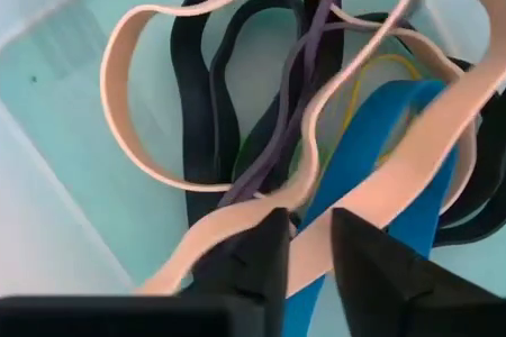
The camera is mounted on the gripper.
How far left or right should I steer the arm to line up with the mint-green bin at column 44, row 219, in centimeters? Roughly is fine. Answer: 11 to the left
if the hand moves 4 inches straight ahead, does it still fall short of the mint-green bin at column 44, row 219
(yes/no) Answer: No
